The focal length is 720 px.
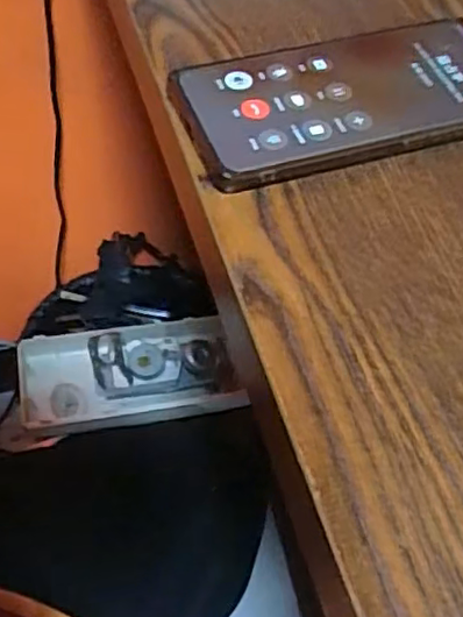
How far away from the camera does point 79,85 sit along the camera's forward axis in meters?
0.760

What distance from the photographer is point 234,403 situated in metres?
0.748

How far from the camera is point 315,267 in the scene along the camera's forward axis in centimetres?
28.0

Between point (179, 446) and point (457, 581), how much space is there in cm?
35.8

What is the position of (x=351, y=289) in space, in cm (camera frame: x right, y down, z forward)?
(4.6, -0.7, 27.6)

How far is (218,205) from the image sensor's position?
0.302 meters

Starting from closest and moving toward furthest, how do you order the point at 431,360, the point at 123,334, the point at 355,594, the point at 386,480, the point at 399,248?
1. the point at 355,594
2. the point at 386,480
3. the point at 431,360
4. the point at 399,248
5. the point at 123,334

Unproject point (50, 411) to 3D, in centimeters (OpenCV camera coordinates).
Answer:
(-18.6, 10.6, 75.1)

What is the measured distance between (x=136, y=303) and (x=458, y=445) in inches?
23.71

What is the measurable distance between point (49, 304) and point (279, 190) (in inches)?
23.86

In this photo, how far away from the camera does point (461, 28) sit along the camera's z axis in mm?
346

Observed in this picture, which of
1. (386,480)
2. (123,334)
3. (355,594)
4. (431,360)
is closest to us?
(355,594)

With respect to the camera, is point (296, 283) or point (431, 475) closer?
point (431, 475)

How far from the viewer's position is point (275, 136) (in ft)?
0.997

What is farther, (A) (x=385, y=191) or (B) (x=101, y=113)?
(B) (x=101, y=113)

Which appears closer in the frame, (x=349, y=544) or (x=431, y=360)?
(x=349, y=544)

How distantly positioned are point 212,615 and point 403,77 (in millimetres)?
422

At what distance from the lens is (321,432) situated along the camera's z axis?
0.797ft

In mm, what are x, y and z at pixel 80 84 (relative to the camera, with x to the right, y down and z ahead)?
(-155, -231, 759)

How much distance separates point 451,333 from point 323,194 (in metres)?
0.080

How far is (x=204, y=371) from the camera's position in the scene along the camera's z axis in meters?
0.760

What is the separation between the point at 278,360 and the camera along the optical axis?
26.0 cm

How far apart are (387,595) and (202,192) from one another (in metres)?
0.174
